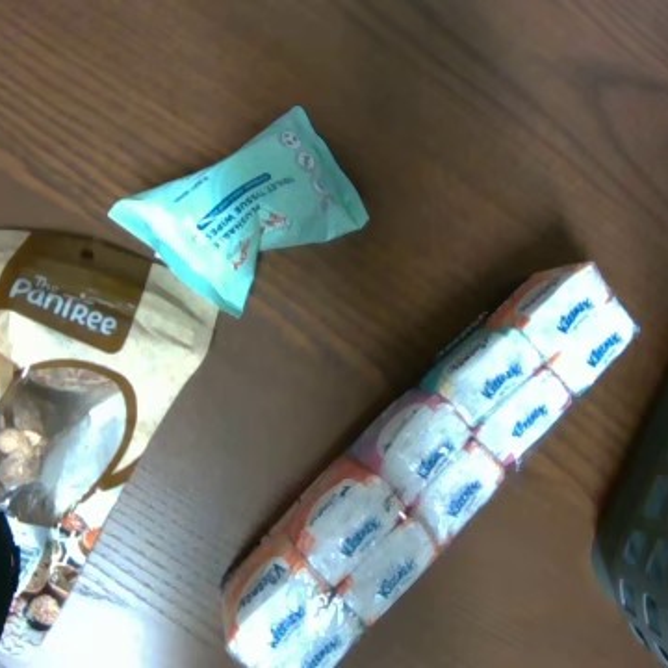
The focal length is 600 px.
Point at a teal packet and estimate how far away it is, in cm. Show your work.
Position in the image: (269, 201)
Edges: (169, 264), (333, 158)
Size in pixels = sqrt((333 - 169)**2 + (264 - 158)**2) = 195 px
Actual size ~ 11.5 cm
Depth = focal length * actual size / size in pixels = 600 * 11.5 / 195 = 35.4 cm
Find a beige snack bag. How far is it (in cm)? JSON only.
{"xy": [80, 325], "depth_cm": 31.0}
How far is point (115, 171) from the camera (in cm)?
35.7
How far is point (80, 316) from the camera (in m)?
0.311
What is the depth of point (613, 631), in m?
0.394
